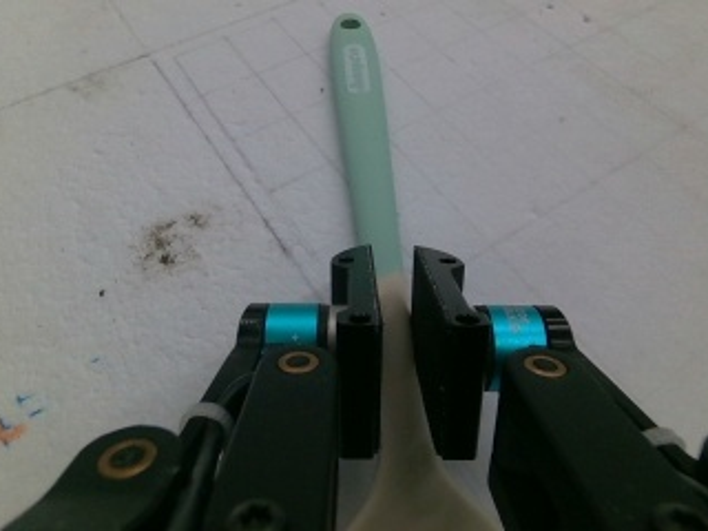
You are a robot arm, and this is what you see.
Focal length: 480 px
Input: How much deeper does point (x=178, y=193) sit in the image than point (x=448, y=344)?
Output: 2.3 in
Input: please estimate depth for the dark stain at (x=169, y=237)
Output: 5.0 in
Input: What distance is the utensil at (x=370, y=175) from the camera at?
Output: 5.2 in
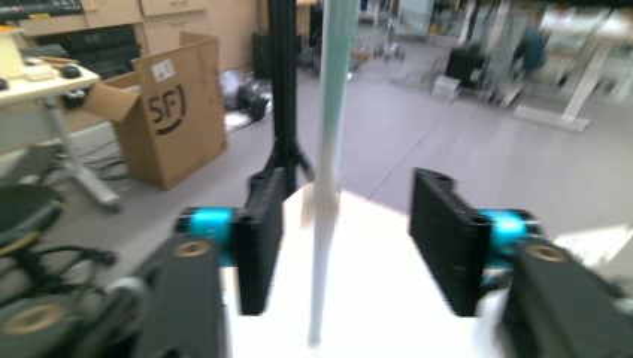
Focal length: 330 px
Input: please estimate depth for point (x=187, y=194)
Output: 65.8 in
Input: What distance is point (x=35, y=32) from the camera at?
Output: 71.3 in
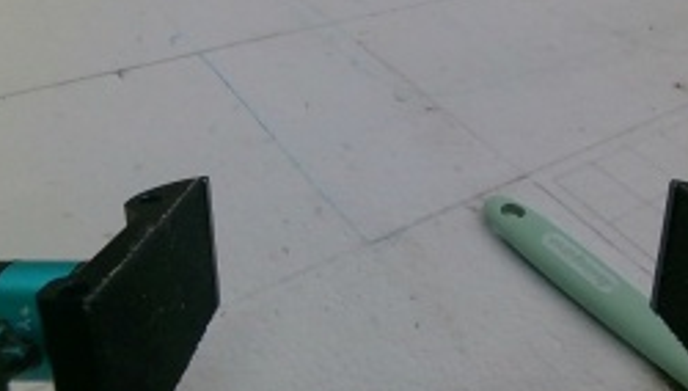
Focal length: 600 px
Input: please estimate depth for the handle at (x=598, y=293)
Output: 6.1 in
Input: What distance is point (x=48, y=78) from the camera at?
Output: 9.1 in
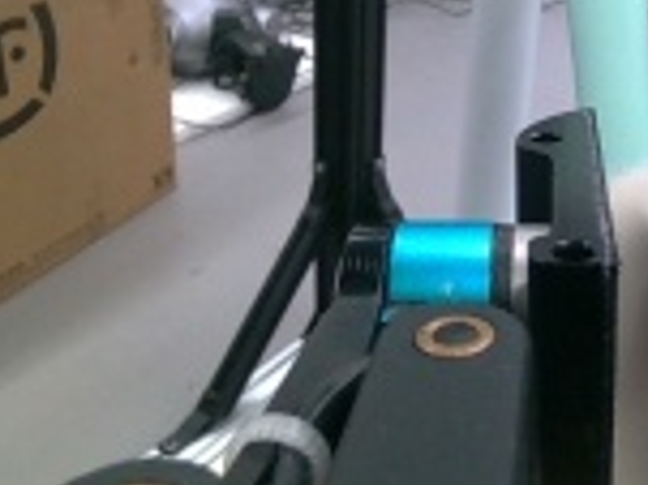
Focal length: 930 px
Input: please estimate depth for point (x=62, y=414)
Output: 61.8 in
Input: What distance is point (x=341, y=83) from the camera at?
Output: 53.8 in
